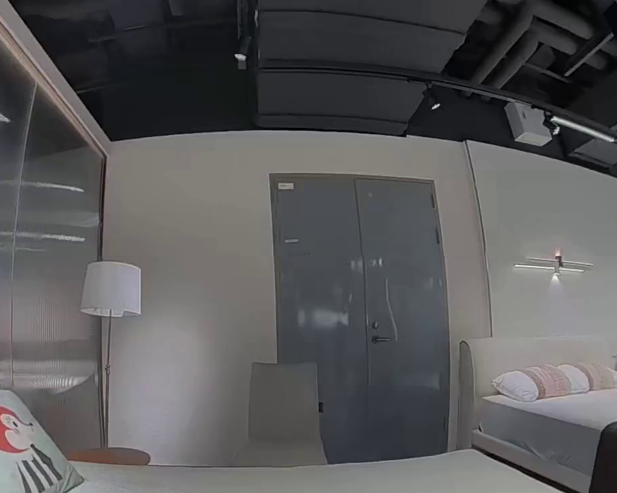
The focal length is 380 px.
Ranking the surface at (x=456, y=148) and the surface at (x=67, y=143) by depth, the farther comes out as the surface at (x=456, y=148).
The surface at (x=373, y=80) is at a depth of 2.73 m.
The surface at (x=253, y=67) is at a depth of 2.51 m.
From the lens, the surface at (x=176, y=307) is about 2.74 m away.
The distance from the surface at (x=253, y=67) to the surface at (x=286, y=315) is 1.82 m.
The depth at the surface at (x=183, y=191) is 3.00 m.
The surface at (x=286, y=315) sits 2.87 m from the camera.
